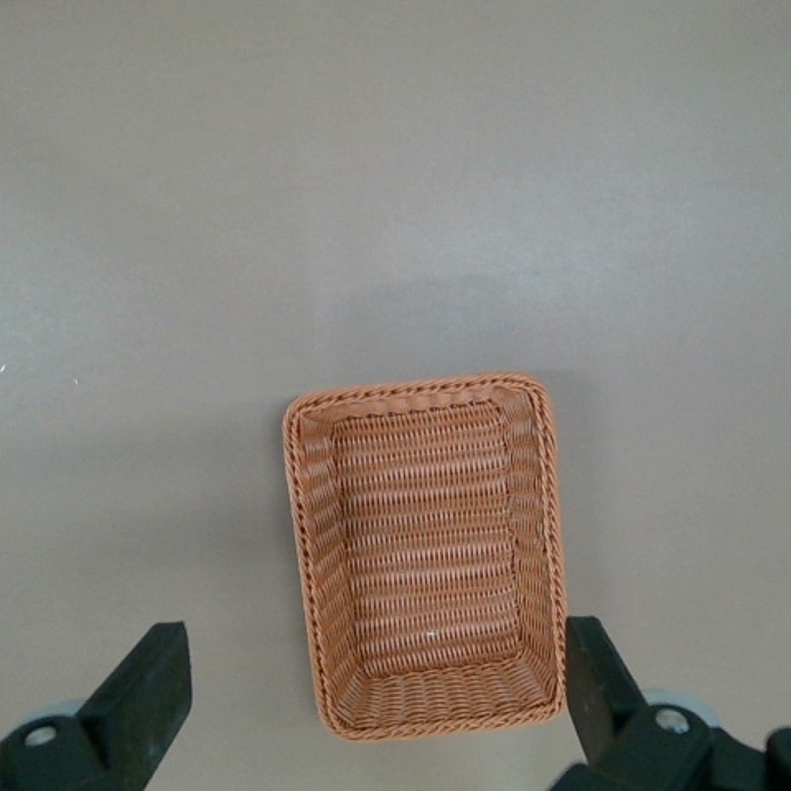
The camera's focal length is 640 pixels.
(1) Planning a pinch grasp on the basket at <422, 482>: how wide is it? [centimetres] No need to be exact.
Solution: 24 cm
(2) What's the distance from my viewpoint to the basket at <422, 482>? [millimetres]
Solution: 631 mm
